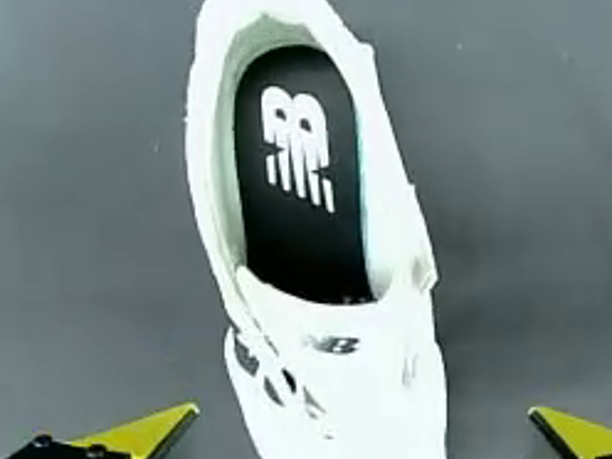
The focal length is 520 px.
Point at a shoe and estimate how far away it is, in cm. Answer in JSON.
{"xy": [304, 198], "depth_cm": 23.8}
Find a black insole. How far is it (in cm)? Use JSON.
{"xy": [297, 149], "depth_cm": 23.4}
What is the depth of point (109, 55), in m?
0.262
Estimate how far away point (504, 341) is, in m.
0.292
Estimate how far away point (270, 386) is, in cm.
22.9
